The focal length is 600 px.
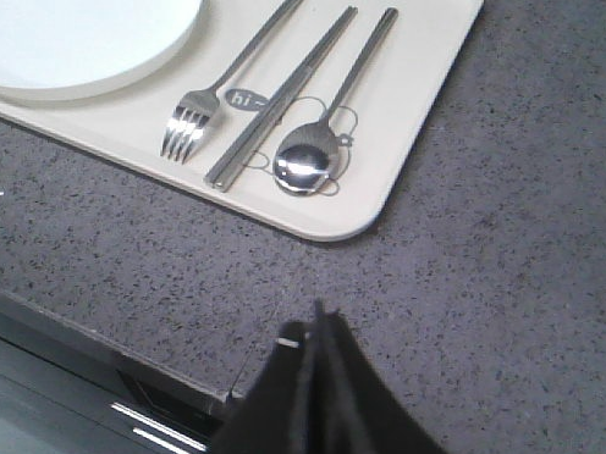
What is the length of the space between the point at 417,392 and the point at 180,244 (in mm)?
146

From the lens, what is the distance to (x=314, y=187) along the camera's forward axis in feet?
1.150

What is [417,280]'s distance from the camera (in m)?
0.321

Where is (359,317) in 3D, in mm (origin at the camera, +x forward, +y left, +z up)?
(309, -29, -46)

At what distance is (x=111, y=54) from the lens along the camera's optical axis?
0.406 meters

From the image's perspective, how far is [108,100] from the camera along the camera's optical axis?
1.270 ft

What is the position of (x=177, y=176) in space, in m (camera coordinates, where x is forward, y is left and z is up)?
(0.355, 0.074, 0.030)

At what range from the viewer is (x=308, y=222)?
0.338 metres

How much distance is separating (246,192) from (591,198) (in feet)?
0.658

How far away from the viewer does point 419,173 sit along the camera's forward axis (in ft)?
1.180

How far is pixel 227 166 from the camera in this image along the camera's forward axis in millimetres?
354

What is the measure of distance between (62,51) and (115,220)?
0.147 meters

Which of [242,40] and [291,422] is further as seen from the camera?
[242,40]

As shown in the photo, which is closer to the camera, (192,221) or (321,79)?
(192,221)

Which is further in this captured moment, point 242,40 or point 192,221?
point 242,40

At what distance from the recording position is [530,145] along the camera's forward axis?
1.220ft

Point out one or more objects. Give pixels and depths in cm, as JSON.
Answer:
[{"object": "cream tray", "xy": [431, 31], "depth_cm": 42.9}, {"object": "fork", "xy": [231, 64], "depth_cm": 39.5}, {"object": "round white plate", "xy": [65, 9], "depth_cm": 43.6}, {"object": "spoon", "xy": [339, 94], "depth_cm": 38.3}]

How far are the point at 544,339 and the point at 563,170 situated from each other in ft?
0.372
